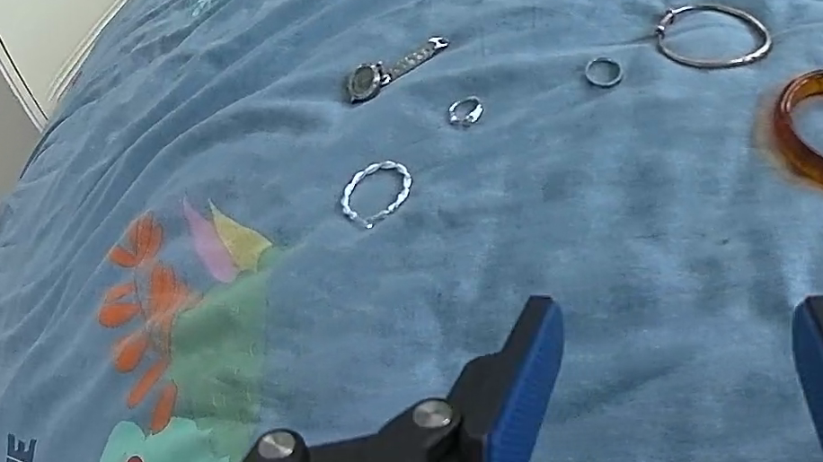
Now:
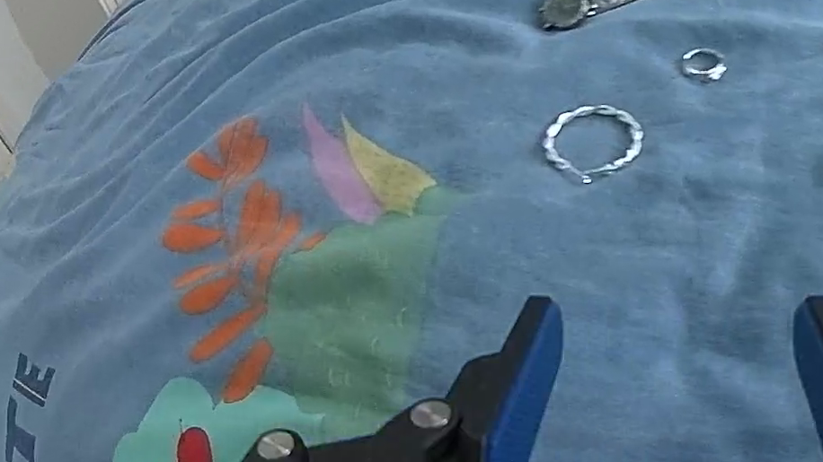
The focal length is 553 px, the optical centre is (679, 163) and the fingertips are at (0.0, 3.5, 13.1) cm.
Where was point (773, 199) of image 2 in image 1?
[509, 218]
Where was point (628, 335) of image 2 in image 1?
[397, 342]
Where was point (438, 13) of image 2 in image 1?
[270, 104]
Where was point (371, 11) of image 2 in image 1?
[225, 110]
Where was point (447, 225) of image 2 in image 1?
[275, 275]
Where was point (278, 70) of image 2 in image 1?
[165, 171]
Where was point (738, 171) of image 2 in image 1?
[480, 199]
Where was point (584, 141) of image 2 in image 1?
[370, 194]
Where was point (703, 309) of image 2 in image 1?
[453, 316]
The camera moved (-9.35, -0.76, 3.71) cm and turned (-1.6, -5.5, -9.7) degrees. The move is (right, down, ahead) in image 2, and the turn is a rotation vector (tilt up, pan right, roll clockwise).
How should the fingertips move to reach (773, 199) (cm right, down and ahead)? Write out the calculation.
Match in image 1: (509, 218)
Lens distortion: small
Without the rotation = (509, 218) rotated by (1.6, 5.5, 9.7) degrees = (560, 177)
Shift in x = 560 - 773 = -213 px
Pixels from centre = 560 - 679 = -119 px
Depth = (focal length * move right - pixels from centre * move ahead) / shift = (553 * (-9.35) - (-119) * 3.71) / (-213) = (-5170.55 - (-441.49)) / (-213) = -4729.06 / (-213) = 22.2 cm
Right of the camera = (x - centre x) * depth / focal length = (773 - 679) * 22.2 / 553 = 3.8 cm
Down from the camera = (y - centre y) * depth / focal length = (199 - 163) * 22.2 / 553 = 1.4 cm
Offset = (right, down, depth) - fingertips = (3.8, 1.4, 22.2) - (0.0, 3.5, 13.1) = (3.8, -2.1, 9.1) cm
If I closed now, would that point be between the fingertips? no
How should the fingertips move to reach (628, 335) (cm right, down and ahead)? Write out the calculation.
Match in image 1: (397, 342)
Lens distortion: too large to triangulate
Estimated depth ≈ 18.0 cm
Right of the camera ≈ -1.7 cm
Down from the camera ≈ 5.8 cm
Offset = (right, down, depth) - fingertips = (-1.7, 5.8, 18.0) - (0.0, 3.5, 13.1) = (-1.7, 2.3, 4.9) cm
If I closed now, would that point be between the fingertips? no
